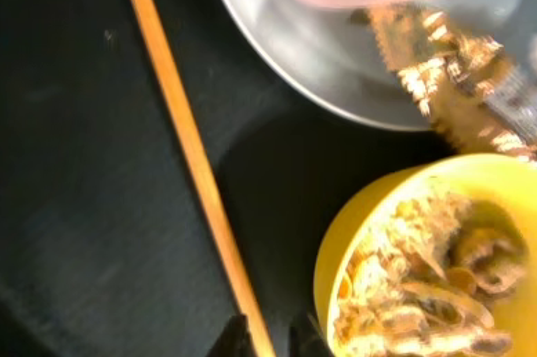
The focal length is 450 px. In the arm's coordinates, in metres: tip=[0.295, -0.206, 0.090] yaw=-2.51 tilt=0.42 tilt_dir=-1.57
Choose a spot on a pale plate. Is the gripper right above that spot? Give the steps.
Pale plate: at (287, 48)
Where the gripper would land: (211, 230)
Gap right in the picture: about 0.027 m
Gap up in the picture: about 0.074 m
Picture right, in the arm's axes = (cos(yaw), sin(yaw)) = (cos(-2.51), sin(-2.51)) = (-0.807, -0.590)
Picture up, in the arm's axes = (-sin(yaw), cos(yaw)) = (0.590, -0.807)
Move = gap right * picture right + gap up * picture up = 0.027 * (-0.807, -0.590) + 0.074 * (0.590, -0.807) = (0.022, -0.076) m
Target = tip + move = (0.295, -0.206) + (0.022, -0.076) = (0.317, -0.282) m
Distance to move = sqrt(0.022^2 + (-0.076)^2) = 0.079 m
Lined up (within 0.02 m)? 0.079 >= 0.02, so no
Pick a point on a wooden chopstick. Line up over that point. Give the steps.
Wooden chopstick: at (189, 150)
Where the gripper would land: (211, 230)
Gap right in the picture: about -0.010 m
Gap up in the picture: about 0.034 m
Picture right, in the arm's axes = (cos(yaw), sin(yaw)) = (cos(-2.51), sin(-2.51)) = (-0.807, -0.590)
Picture up, in the arm's axes = (-sin(yaw), cos(yaw)) = (0.590, -0.807)
Move = gap right * picture right + gap up * picture up = -0.010 * (-0.807, -0.590) + 0.034 * (0.590, -0.807) = (0.028, -0.022) m
Target = tip + move = (0.295, -0.206) + (0.028, -0.022) = (0.323, -0.228) m
Distance to move = sqrt(0.028^2 + (-0.022)^2) = 0.036 m
Lined up before the move (within 0.02 m)? 0.036 >= 0.02, so no
